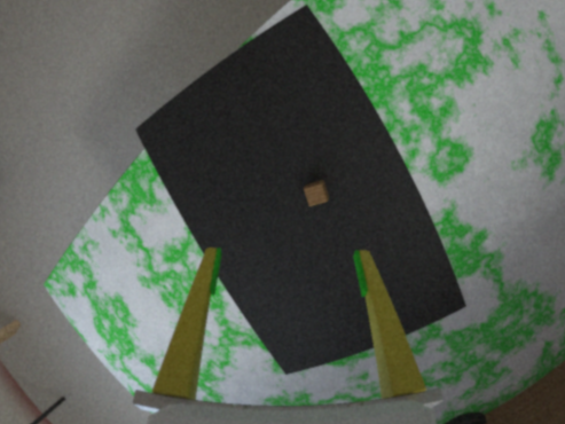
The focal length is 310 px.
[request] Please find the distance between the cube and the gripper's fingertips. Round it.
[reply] ~18 cm
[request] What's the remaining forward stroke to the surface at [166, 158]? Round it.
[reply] ~23 cm
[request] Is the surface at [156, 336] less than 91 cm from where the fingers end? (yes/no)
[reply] yes
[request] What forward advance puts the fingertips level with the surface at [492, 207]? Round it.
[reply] ~12 cm
